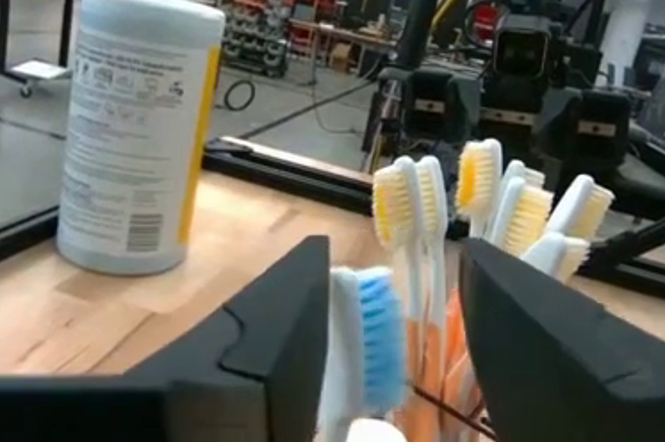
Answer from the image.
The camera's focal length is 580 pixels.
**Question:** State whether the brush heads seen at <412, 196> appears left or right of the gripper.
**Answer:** Right.

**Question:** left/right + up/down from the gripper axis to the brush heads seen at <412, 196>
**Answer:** Right by 1.4 cm, then down by 2.6 cm.

